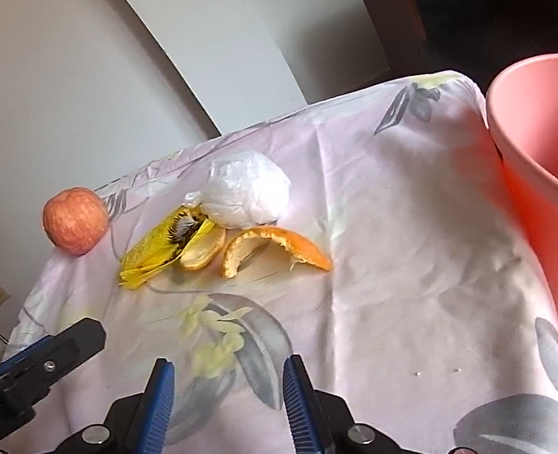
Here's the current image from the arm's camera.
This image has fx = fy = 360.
Input: The floral pink cloth at (400, 298) and the red apple at (76, 220): which of them is farther from the lens?
Output: The red apple
Input: How far does the camera sit from point (208, 127)? (Unit: meters)
Output: 1.099 m
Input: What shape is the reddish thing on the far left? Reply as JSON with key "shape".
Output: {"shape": "round"}
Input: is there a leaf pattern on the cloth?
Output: Yes, grey leaves.
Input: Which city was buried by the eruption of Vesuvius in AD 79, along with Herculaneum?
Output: Pompeii was buried by that eruption.
Input: Can you tell how far point (164, 307) is from the camera? (Unit: meters)
Output: 0.260 m
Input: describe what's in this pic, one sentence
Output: A robot gripper faces a cloth-covered surface holding scraps of peel, a bundled white plastic bag and a round reddish object, with a pink container at the right.
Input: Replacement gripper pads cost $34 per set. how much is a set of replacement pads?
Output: $34 per set
